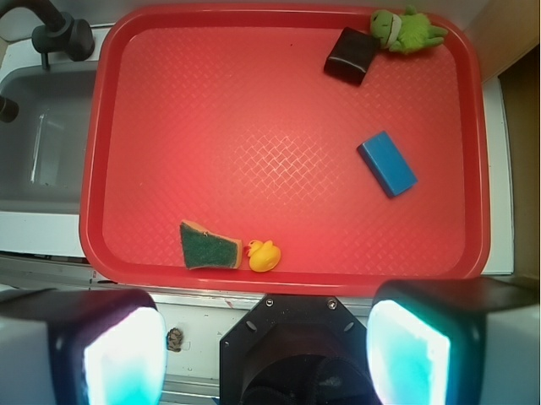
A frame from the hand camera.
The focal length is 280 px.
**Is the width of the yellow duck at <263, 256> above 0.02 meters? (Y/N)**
Y.

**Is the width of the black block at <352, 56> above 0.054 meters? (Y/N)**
N.

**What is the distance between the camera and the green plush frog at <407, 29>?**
About 26.8 centimeters.

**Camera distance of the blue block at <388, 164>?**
About 27.2 centimeters.

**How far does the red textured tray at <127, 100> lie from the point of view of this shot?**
About 30.5 centimeters.

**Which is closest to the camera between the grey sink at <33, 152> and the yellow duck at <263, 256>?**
The yellow duck.

